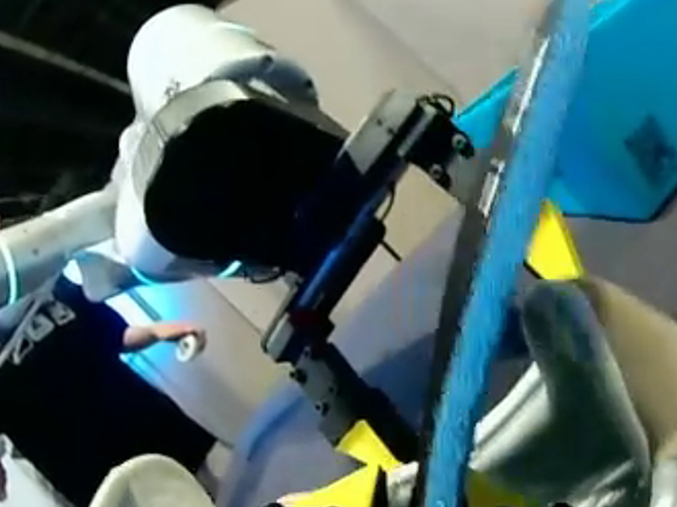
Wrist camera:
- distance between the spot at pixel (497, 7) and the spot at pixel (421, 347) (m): 1.71
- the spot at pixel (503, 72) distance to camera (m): 1.66
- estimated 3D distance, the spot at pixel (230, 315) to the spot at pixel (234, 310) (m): 0.03
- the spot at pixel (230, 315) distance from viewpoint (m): 1.98
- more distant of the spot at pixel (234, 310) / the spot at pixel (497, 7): spot at pixel (234, 310)
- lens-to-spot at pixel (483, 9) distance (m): 1.58
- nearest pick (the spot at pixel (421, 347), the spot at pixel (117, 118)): spot at pixel (421, 347)
